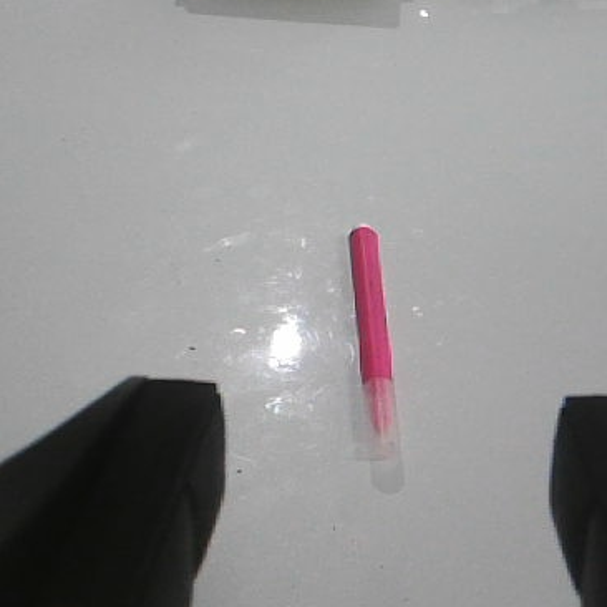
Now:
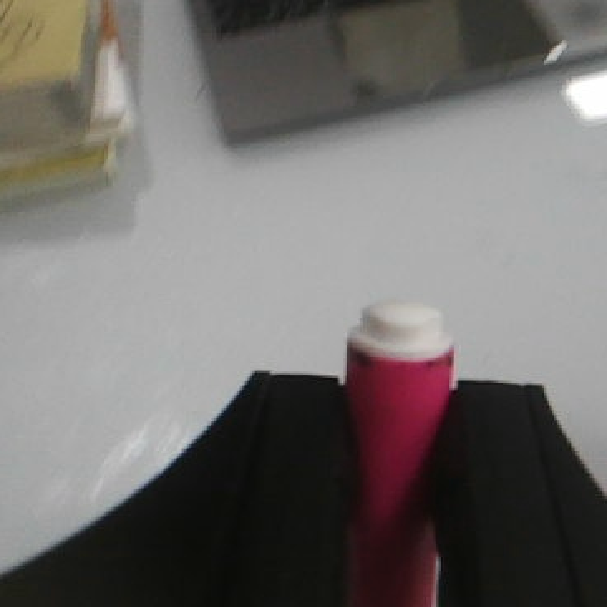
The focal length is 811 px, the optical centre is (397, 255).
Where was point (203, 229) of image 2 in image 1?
[449, 37]
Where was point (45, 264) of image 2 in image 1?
[332, 38]
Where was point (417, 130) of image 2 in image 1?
out of view
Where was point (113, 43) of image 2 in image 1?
out of view
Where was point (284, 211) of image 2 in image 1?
[512, 36]
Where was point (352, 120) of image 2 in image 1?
out of view
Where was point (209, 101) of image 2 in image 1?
out of view
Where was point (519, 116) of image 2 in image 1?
out of view
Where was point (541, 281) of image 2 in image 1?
out of view
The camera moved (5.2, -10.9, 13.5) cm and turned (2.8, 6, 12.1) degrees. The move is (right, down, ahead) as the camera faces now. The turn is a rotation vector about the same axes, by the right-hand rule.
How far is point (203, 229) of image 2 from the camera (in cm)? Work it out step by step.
Same point in image 1: (449, 37)
Lens distortion: small
Without the rotation = (449, 37) rotated by (-2.8, -6, -12.1) degrees = (322, 81)
Parallax in y = 81 - 229 = -148 px
Pixels from centre = 81 - 255 = -174 px
Depth = (focal length · move down - pixels from centre · move ahead) / parallax = (811 · (-10.9) - (-174) · 13.5) / (-148) = (-8839.9 - (-2349)) / (-148) = -6490.9 / (-148) = 43.9 cm
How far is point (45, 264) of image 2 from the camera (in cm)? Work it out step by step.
Same point in image 1: (332, 38)
Lens distortion: small
Without the rotation = (332, 38) rotated by (-2.8, -6, -12.1) degrees = (207, 104)
Parallax in x = 207 - 45 = 162 px
Pixels from centre = 207 - 397 = -190 px
Depth = (focal length · move right - pixels from centre · move ahead) / parallax = (811 · 5.2 - (-190) · 13.5) / 162 = (4217.2 - (-2565)) / 162 = 6782.2 / 162 = 41.9 cm
